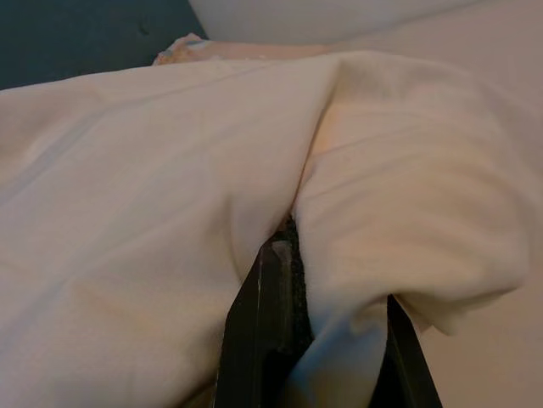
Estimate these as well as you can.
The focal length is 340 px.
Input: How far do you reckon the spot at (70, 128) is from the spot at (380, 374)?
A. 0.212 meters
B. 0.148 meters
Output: B
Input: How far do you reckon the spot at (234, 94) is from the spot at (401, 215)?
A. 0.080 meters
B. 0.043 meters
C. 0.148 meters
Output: A
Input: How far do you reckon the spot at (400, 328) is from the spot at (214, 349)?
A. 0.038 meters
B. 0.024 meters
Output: A
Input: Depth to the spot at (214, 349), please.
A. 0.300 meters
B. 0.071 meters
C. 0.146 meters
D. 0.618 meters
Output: B
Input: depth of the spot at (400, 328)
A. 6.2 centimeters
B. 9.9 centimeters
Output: A
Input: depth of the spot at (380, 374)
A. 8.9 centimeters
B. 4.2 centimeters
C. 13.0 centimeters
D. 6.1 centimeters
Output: D
